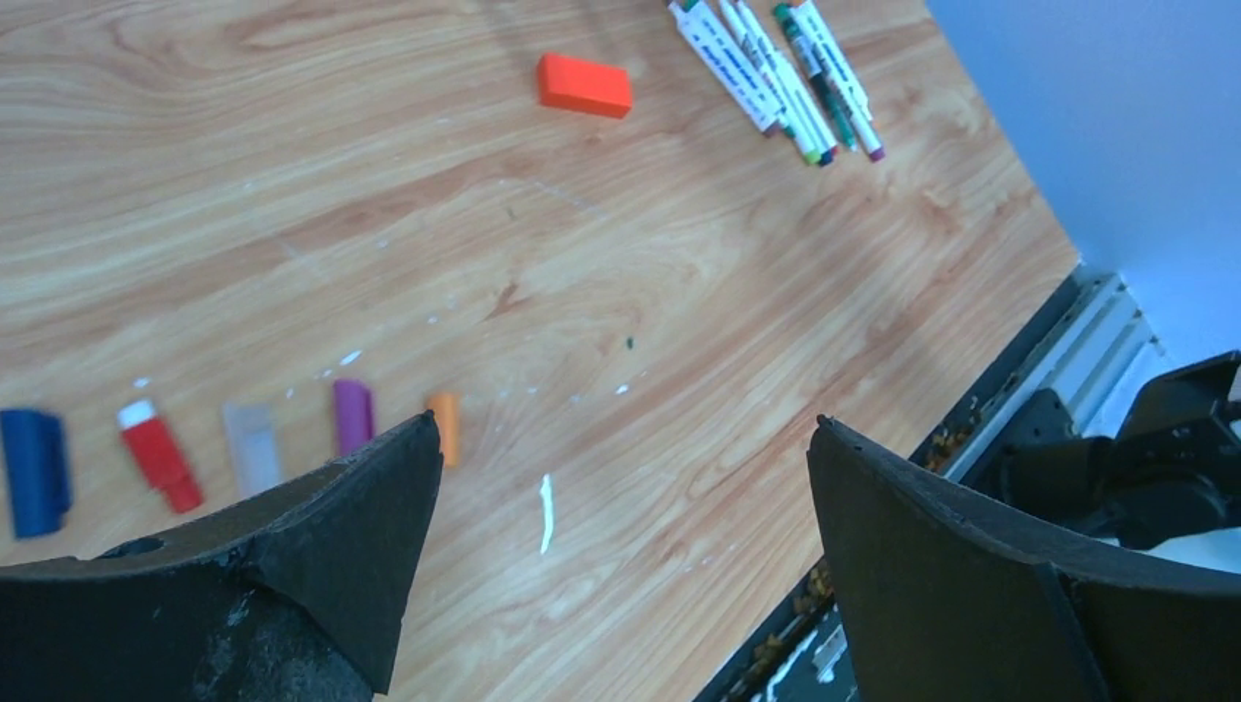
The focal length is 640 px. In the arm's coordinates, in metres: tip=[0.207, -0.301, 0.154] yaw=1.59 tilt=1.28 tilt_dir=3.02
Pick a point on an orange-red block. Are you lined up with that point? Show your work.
Orange-red block: at (583, 87)
Where the gripper would land if lowered vertically: (478, 502)
Gap right in the image: about 0.029 m
Gap up in the image: about 0.219 m
Image right, in the arm's axes = (cos(yaw), sin(yaw)) = (cos(1.59), sin(1.59)) = (-0.019, 1.000)
Image up, in the arm's axes = (-sin(yaw), cos(yaw)) = (-1.000, -0.019)
Move = gap right * image right + gap up * image up = 0.029 * (-0.019, 1.000) + 0.219 * (-1.000, -0.019) = (-0.220, 0.025) m
New position = tip + move = (0.207, -0.301) + (-0.220, 0.025) = (-0.013, -0.276) m
Distance to move = sqrt((-0.220)^2 + 0.025^2) = 0.221 m
Lined up (within 0.02 m)? 0.221 >= 0.02, so no
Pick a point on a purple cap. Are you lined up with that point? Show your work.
Purple cap: at (354, 420)
Where the gripper would land if lowered vertically: (478, 502)
Gap right in the image: about -0.054 m
Gap up in the image: about 0.026 m
Image right, in the arm's axes = (cos(yaw), sin(yaw)) = (cos(1.59), sin(1.59)) = (-0.019, 1.000)
Image up, in the arm's axes = (-sin(yaw), cos(yaw)) = (-1.000, -0.019)
Move = gap right * image right + gap up * image up = -0.054 * (-0.019, 1.000) + 0.026 * (-1.000, -0.019) = (-0.025, -0.054) m
New position = tip + move = (0.207, -0.301) + (-0.025, -0.054) = (0.182, -0.355) m
Distance to move = sqrt((-0.025)^2 + (-0.054)^2) = 0.060 m
Lined up (within 0.02 m)? 0.060 >= 0.02, so no
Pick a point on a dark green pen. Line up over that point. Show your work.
Dark green pen: at (799, 43)
Where the gripper would land if lowered vertically: (478, 502)
Gap right in the image: about 0.193 m
Gap up in the image: about 0.334 m
Image right, in the arm's axes = (cos(yaw), sin(yaw)) = (cos(1.59), sin(1.59)) = (-0.019, 1.000)
Image up, in the arm's axes = (-sin(yaw), cos(yaw)) = (-1.000, -0.019)
Move = gap right * image right + gap up * image up = 0.193 * (-0.019, 1.000) + 0.334 * (-1.000, -0.019) = (-0.338, 0.187) m
New position = tip + move = (0.207, -0.301) + (-0.338, 0.187) = (-0.131, -0.114) m
Distance to move = sqrt((-0.338)^2 + 0.187^2) = 0.386 m
Lined up already (within 0.02 m)? 0.386 >= 0.02, so no
